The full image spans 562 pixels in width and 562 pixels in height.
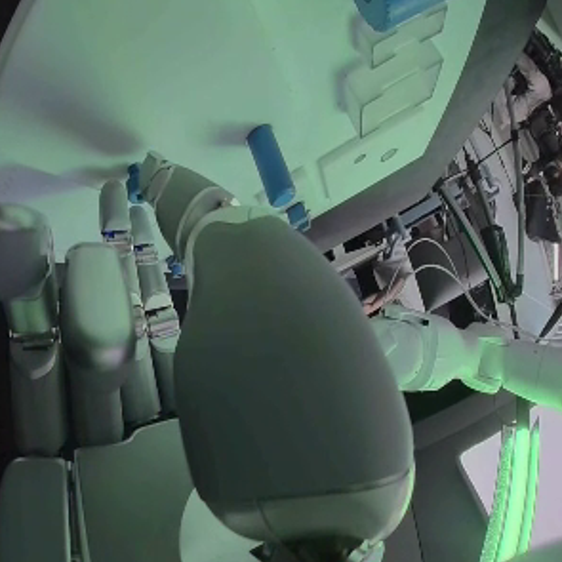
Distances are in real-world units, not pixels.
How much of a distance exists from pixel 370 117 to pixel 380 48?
48mm

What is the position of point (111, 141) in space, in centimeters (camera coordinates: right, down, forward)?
(-8.5, -5.9, 10.4)

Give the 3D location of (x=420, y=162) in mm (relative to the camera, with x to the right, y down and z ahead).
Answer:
(241, -150, 397)

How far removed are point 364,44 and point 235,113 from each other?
8.2cm

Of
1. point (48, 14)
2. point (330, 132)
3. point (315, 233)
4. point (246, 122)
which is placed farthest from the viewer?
point (315, 233)

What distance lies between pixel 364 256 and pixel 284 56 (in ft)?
6.123

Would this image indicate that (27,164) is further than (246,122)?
No

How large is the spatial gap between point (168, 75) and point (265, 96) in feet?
0.195

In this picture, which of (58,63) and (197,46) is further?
(197,46)

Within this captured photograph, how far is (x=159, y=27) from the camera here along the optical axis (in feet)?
0.235

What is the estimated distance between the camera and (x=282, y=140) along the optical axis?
181 millimetres

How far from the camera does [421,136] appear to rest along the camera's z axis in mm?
289

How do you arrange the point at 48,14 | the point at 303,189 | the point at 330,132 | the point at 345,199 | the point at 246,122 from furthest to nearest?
the point at 345,199
the point at 303,189
the point at 330,132
the point at 246,122
the point at 48,14

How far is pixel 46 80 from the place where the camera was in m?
0.058

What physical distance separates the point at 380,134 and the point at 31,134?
263 millimetres

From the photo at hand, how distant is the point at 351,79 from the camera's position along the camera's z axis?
14.7cm

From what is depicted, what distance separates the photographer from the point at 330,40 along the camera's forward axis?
11.7cm

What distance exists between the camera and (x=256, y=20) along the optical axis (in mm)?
90

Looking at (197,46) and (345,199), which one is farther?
(345,199)

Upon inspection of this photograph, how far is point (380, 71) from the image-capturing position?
0.445 ft

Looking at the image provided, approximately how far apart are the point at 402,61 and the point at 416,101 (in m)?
0.048

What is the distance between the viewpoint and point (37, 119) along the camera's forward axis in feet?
0.219

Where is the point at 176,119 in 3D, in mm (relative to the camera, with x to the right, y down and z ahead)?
(-52, -69, 116)
